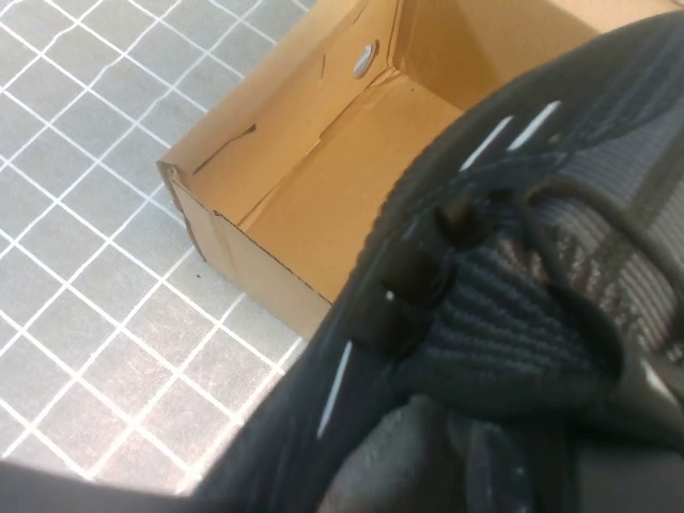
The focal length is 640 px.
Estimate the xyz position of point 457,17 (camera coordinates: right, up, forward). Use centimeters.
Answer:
(7.8, 15.3, 40.2)

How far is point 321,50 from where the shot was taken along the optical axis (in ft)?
1.209

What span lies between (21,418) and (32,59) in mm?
268

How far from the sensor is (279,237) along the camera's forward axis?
439 millimetres

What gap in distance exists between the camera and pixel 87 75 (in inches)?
19.07

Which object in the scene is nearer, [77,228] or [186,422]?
[186,422]

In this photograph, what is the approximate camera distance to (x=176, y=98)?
1.570 ft

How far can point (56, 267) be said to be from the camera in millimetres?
431

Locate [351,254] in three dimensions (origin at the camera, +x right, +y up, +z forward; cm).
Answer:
(1.2, 0.6, 43.5)

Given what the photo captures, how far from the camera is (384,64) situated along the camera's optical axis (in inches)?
18.69

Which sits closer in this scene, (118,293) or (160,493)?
(160,493)

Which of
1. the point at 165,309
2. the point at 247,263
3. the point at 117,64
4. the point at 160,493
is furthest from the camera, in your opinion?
the point at 117,64

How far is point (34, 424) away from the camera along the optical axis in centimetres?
39.5

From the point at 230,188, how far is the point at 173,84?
0.467 feet

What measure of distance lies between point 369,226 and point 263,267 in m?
0.133

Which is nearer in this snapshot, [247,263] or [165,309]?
[247,263]

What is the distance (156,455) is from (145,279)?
0.114 metres

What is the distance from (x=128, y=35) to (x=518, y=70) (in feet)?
0.962

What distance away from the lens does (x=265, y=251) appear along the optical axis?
0.300m

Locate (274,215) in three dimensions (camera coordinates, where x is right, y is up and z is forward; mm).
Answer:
(-41, 34, 445)

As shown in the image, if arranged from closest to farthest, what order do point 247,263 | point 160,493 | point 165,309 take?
point 247,263
point 160,493
point 165,309

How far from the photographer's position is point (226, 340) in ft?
1.361
